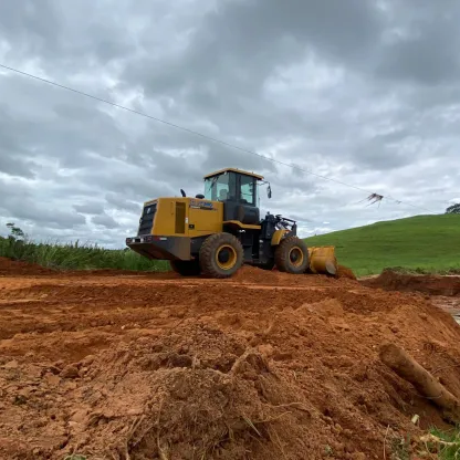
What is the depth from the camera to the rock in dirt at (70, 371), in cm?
319.3
